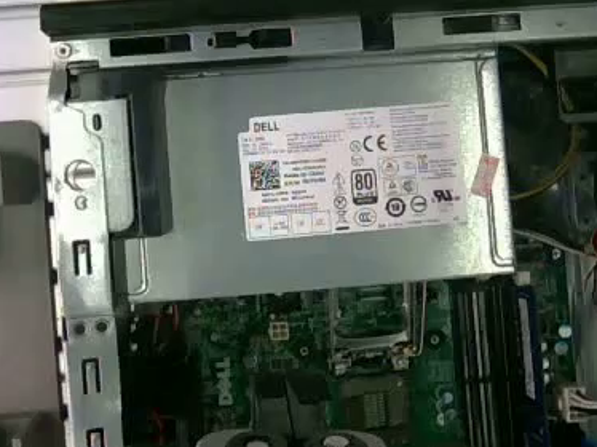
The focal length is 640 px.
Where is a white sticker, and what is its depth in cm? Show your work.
Position in the image: (379, 168)
Edges: (241, 180), (459, 162)
Apparent size = √((459 - 241)² + (180 - 162)²) = 219 px
Real size ≈ 7.6 cm
Depth = focal length · real size / apparent size = 640 · 7.6 / 219 = 22.2 cm
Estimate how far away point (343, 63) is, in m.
0.221
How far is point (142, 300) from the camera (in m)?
0.217
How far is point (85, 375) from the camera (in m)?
0.202
